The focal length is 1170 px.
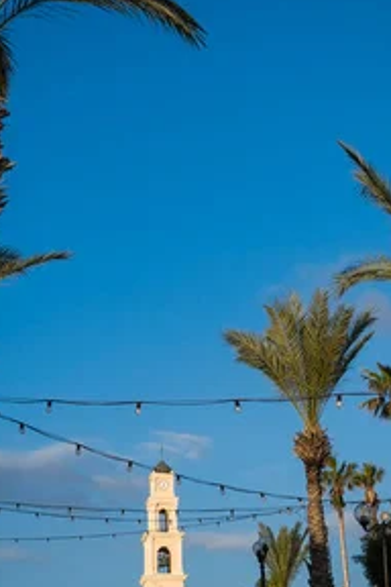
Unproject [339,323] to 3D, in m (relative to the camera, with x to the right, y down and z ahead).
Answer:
(3.80, 0.78, 30.97)

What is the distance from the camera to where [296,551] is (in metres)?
62.0

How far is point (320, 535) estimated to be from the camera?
30.6 meters

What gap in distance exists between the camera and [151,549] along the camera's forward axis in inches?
2392

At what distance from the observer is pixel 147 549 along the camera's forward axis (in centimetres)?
6092

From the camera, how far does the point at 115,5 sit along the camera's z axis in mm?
15583

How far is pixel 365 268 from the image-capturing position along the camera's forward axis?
22.5 metres

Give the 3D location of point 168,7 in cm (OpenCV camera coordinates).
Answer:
(-36, -379, 1545)

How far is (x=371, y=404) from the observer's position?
211ft

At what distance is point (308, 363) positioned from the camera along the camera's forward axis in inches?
1225

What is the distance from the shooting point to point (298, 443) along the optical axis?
104 ft
